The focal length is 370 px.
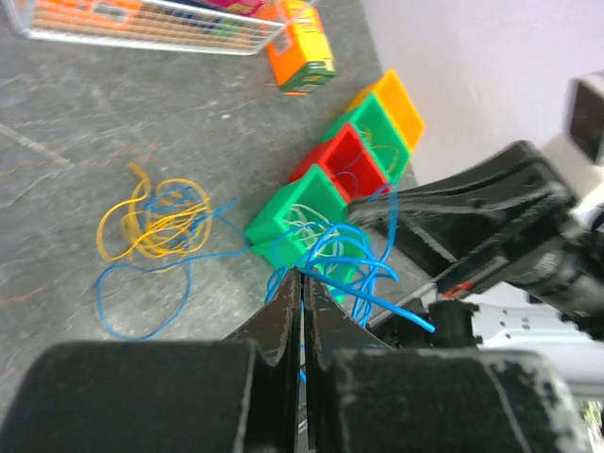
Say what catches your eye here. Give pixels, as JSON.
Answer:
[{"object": "yellow cable", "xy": [156, 218]}, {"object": "blue cable", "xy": [351, 252]}, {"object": "thin blue strand", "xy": [142, 316]}]

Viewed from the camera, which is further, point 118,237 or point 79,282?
point 118,237

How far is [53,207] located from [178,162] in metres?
0.141

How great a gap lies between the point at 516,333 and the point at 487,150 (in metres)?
0.433

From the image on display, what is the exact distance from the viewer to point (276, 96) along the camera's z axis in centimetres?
58.3

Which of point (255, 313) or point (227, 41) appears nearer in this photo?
point (255, 313)

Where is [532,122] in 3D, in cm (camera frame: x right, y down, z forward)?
(45.0, -21.1, 73.4)

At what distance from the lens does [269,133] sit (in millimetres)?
553

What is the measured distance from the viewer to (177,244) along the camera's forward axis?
408 millimetres

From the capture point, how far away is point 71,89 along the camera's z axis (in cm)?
36.7

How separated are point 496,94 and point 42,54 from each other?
0.779m

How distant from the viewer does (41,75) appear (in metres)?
0.351

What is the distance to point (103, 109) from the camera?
0.385 metres

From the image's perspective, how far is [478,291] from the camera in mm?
253

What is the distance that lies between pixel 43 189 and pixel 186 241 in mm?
143

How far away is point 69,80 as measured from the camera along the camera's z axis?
0.368 meters

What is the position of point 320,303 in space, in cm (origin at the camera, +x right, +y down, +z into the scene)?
(0.3, 2.1, 10.1)

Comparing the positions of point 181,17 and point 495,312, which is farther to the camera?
point 495,312
